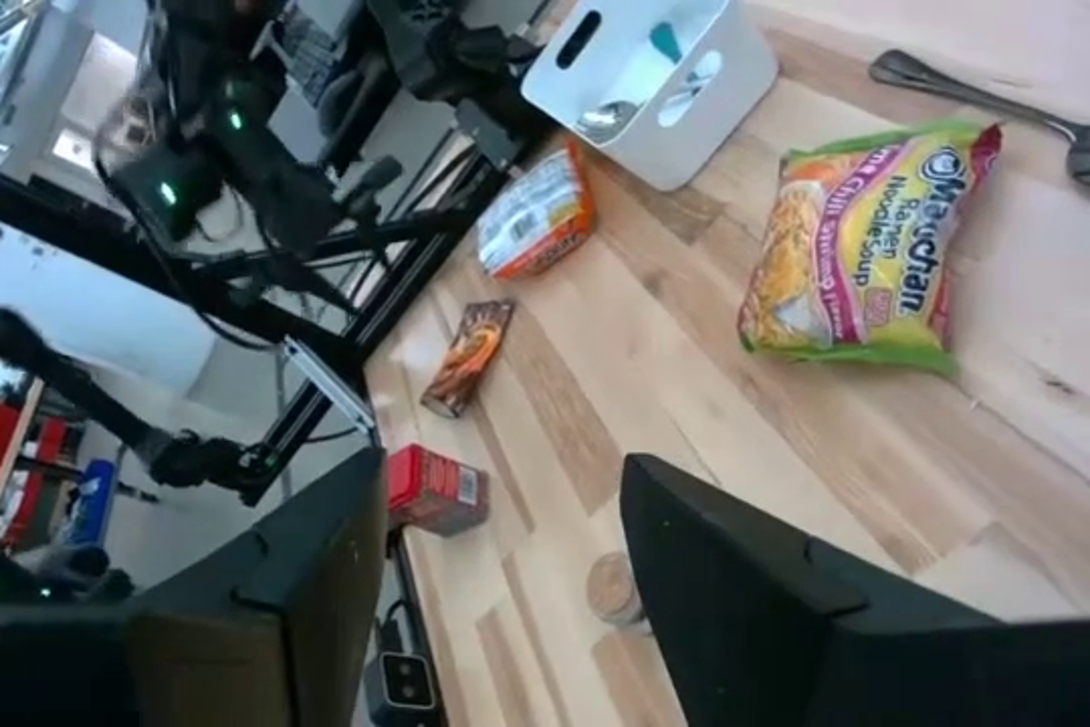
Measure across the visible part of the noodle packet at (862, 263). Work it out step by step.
Real span ≈ 13.3 cm
Endpoints: (841, 360), (891, 131)
Apparent span = √((891 - 841)² + (360 - 131)²) = 234 px
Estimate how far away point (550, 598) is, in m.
0.464
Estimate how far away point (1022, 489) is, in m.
0.284
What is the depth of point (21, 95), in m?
4.055
